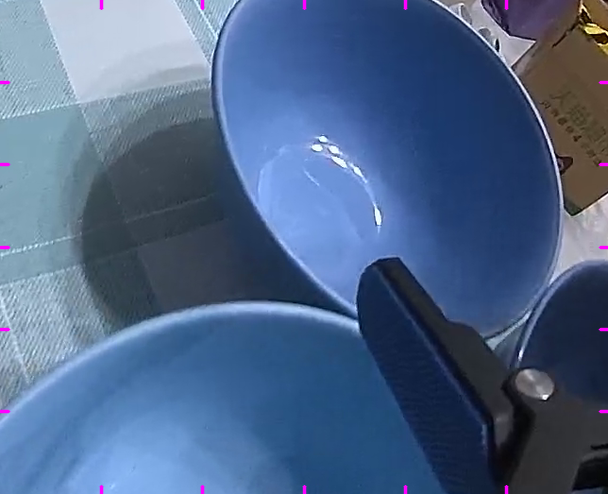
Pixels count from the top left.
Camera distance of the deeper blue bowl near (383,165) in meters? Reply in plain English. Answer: Its depth is about 0.345 meters.
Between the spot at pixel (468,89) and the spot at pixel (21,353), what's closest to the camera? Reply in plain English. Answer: Should be the spot at pixel (21,353).
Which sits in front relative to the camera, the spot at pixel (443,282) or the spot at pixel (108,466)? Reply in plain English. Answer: The spot at pixel (108,466) sits closer.
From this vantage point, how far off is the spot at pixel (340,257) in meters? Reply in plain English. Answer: Somewhere near 0.326 meters.
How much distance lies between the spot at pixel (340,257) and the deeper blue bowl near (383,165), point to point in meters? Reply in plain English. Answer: It's about 0.062 meters.
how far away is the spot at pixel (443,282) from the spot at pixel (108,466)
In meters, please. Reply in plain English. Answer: approx 0.189 meters
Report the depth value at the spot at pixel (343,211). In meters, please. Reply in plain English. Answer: It's roughly 0.336 meters from the lens.
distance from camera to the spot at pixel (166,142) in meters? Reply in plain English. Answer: Depth: 0.308 meters.
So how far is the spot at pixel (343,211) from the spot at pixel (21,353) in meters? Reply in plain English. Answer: About 0.190 meters.
